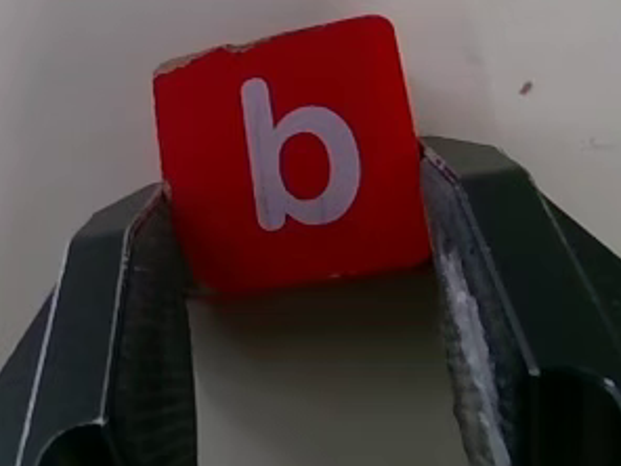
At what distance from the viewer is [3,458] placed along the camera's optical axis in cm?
6.4

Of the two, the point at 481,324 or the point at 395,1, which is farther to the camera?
the point at 395,1

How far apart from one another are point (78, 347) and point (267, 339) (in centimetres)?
3.6

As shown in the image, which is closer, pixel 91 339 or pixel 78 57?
pixel 91 339

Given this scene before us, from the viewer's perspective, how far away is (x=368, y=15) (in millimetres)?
104

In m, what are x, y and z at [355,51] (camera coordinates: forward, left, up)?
(0.103, -0.006, 0.023)

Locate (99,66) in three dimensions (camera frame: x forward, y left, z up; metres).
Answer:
(0.115, 0.030, 0.024)

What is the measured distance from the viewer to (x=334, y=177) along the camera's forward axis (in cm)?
10.1

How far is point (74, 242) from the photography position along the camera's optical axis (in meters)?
0.09

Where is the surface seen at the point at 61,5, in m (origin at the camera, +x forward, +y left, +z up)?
(0.118, 0.037, 0.034)

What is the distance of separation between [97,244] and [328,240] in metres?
0.03

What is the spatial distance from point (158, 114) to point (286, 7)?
0.02 m

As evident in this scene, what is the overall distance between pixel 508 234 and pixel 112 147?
0.188ft

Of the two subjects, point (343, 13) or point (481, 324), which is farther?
point (343, 13)

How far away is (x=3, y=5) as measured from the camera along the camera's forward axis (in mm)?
118

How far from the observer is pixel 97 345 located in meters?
0.07

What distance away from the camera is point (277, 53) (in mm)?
104

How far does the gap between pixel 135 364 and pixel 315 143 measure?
0.132ft

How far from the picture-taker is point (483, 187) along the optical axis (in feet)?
0.27

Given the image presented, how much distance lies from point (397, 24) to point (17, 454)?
0.08 m

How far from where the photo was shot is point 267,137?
0.336ft
